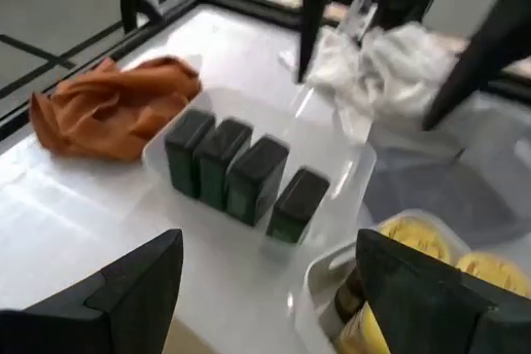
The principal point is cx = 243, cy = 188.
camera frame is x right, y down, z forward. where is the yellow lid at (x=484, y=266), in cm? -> (16.0, 5.2, 21.9)
